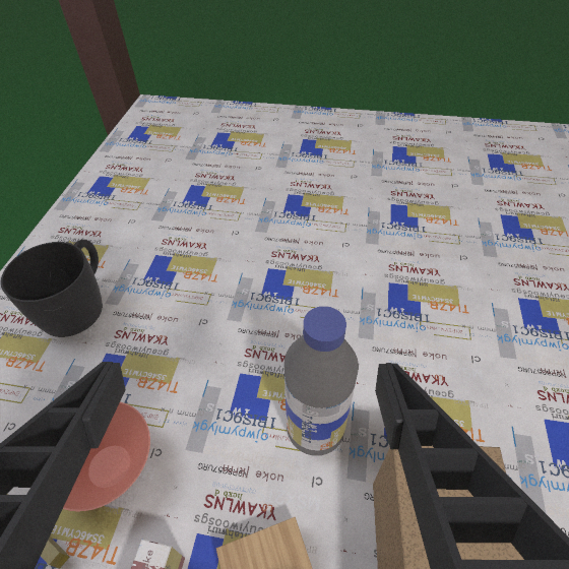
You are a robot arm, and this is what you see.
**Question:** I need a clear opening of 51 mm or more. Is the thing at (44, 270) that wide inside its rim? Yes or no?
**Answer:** Yes.

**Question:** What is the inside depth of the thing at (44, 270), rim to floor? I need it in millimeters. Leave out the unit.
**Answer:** 74

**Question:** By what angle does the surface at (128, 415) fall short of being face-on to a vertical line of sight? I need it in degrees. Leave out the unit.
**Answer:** 58

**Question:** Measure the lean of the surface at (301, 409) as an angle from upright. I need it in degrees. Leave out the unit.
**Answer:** 0

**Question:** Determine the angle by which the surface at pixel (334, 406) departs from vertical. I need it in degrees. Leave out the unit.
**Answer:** 0

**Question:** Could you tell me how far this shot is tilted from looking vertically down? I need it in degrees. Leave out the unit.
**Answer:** 40

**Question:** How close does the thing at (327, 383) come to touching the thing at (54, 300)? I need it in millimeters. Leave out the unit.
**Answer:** 257

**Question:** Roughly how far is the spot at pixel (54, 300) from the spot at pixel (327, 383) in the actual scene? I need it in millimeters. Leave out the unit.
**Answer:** 314

